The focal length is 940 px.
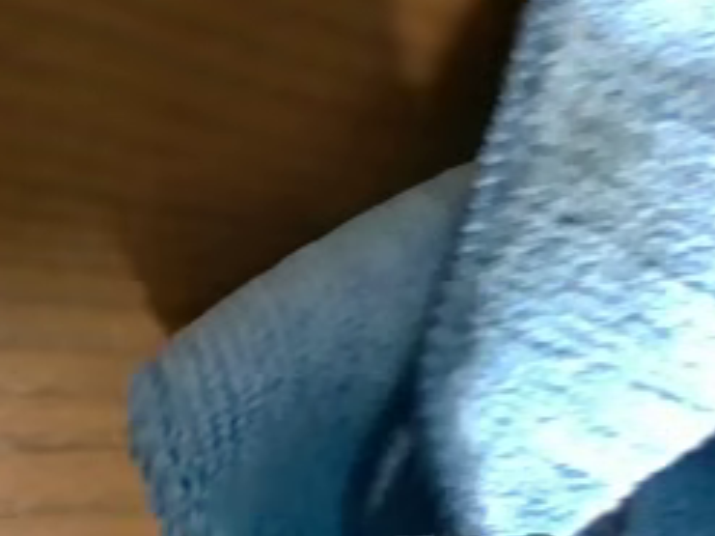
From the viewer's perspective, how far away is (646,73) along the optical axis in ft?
0.417

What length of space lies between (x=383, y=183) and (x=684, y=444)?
0.057 metres

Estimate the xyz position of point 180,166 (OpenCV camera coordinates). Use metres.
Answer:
(-0.020, -0.012, 0.111)

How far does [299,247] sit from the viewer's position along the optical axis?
123mm

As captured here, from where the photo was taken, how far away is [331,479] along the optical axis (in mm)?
122

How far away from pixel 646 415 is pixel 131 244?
0.071m

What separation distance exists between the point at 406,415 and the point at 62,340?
0.144 ft

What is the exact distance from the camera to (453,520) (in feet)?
0.402

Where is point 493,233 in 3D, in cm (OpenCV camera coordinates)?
(1.8, -0.4, 11.9)

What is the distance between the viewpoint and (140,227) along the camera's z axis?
0.111 meters

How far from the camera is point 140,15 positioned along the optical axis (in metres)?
0.102

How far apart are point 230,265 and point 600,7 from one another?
2.37 inches

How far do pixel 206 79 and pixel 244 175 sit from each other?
0.041 feet

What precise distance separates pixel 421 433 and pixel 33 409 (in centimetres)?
4.7

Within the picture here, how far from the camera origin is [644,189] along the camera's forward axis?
0.405ft

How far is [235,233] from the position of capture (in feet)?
0.386

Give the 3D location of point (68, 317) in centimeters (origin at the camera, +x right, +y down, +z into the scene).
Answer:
(-3.2, 0.5, 11.1)

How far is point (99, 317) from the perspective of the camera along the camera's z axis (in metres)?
0.113
